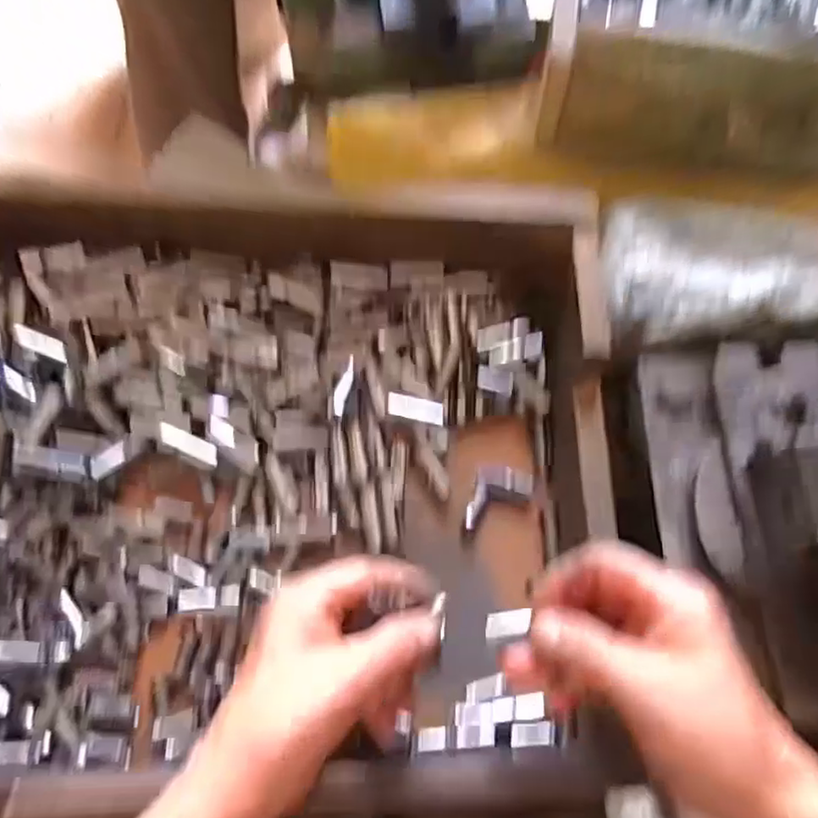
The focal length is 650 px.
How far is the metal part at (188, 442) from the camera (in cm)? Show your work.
Edge pixels: (158, 431), (218, 461)
Physical size ≈ 4.2 cm
Apparent size = √((218 − 158)² + (461 − 431)²) = 67 px
Depth = focal length × physical size / apparent size = 650 × 4.2 / 67 = 40.7 cm
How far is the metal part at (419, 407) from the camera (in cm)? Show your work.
Edge pixels: (386, 403), (444, 414)
Physical size ≈ 3.9 cm
Apparent size = √((444 − 386)² + (414 − 403)²) = 59 px
Depth = focal length × physical size / apparent size = 650 × 3.9 / 59 = 43.0 cm
